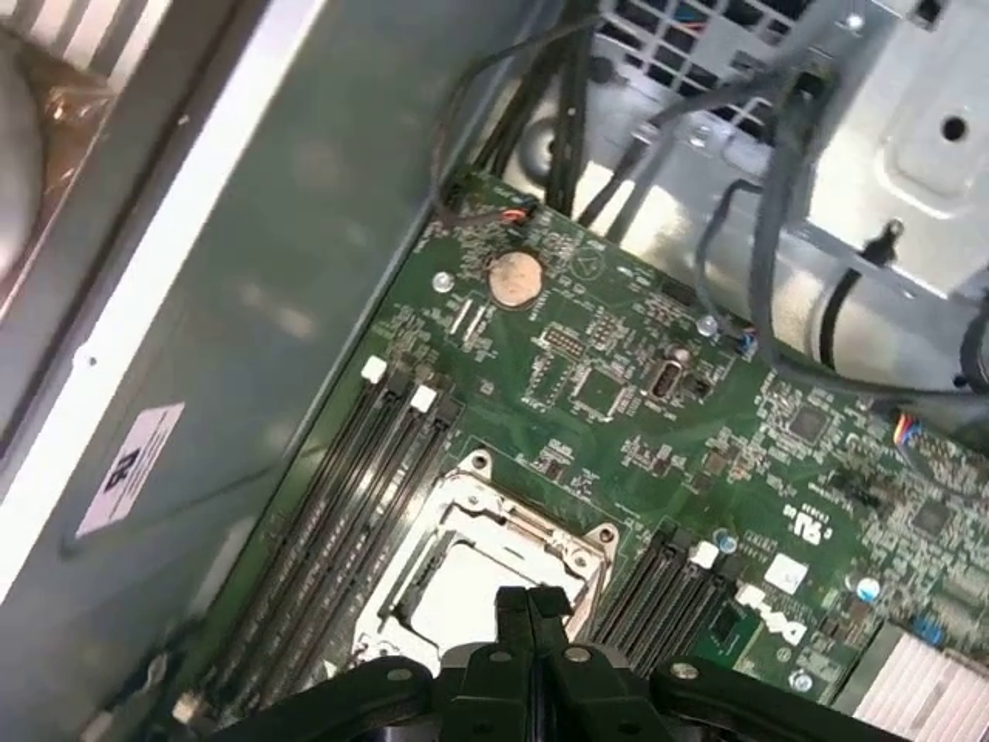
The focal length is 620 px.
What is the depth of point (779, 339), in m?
0.25
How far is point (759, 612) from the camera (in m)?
0.24
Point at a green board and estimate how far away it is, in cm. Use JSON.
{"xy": [784, 472], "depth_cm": 23.4}
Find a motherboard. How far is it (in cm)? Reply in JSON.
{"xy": [541, 416], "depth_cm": 23.8}
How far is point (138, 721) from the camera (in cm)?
24.0
